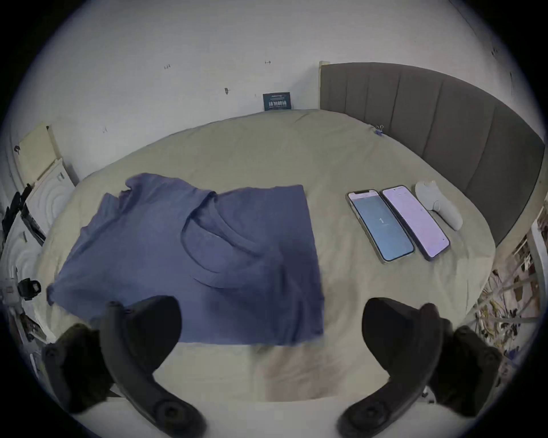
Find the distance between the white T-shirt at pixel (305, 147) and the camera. I don't see a white T-shirt.
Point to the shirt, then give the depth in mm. (147, 251), 216 mm
